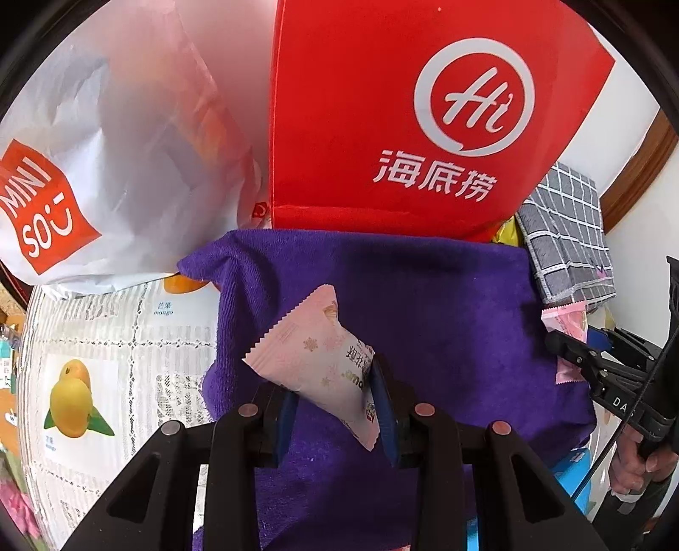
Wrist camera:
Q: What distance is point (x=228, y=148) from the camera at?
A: 14.6 centimetres
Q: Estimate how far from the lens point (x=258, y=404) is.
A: 7.9 centimetres
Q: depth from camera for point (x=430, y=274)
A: 21.8 centimetres
